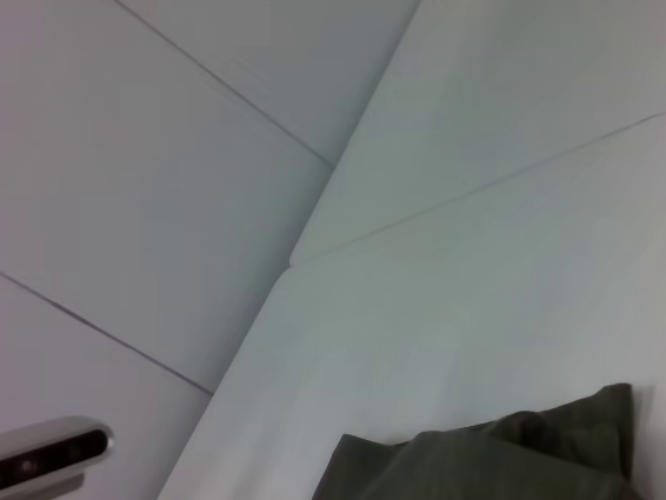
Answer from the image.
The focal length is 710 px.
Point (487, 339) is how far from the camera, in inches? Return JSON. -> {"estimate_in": 19.6}
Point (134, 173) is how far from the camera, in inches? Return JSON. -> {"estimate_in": 37.7}
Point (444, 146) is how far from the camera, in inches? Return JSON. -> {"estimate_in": 30.4}
